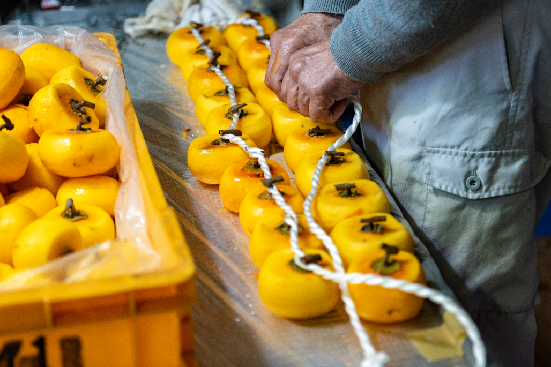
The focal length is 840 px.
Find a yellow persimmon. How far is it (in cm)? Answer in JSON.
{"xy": [369, 235], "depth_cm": 83.3}
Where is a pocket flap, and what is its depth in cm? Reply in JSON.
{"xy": [483, 171], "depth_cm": 94.6}
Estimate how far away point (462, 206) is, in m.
0.97
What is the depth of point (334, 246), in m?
0.82
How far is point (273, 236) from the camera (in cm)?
85.4
